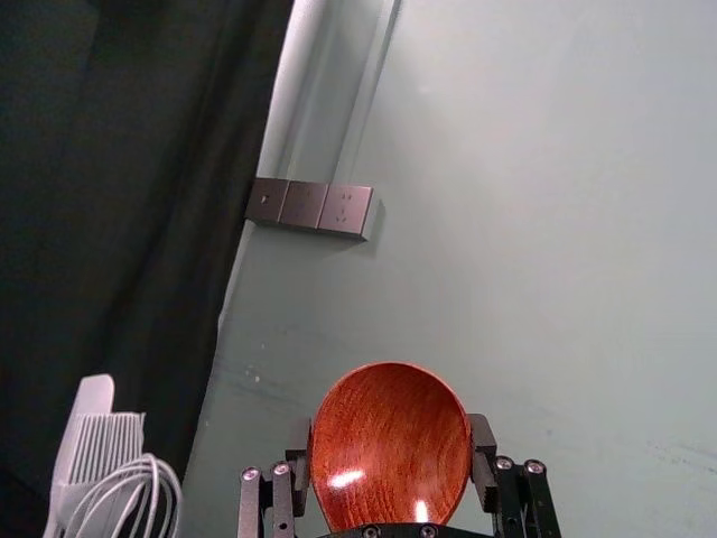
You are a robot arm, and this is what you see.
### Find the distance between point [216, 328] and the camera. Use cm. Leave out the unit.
85.8

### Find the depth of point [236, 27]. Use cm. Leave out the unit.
82.0

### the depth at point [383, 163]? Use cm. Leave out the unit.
79.2

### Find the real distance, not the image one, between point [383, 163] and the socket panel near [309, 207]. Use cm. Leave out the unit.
15.5

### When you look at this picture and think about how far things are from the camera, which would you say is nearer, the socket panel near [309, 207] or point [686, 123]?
point [686, 123]

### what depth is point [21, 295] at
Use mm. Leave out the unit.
649

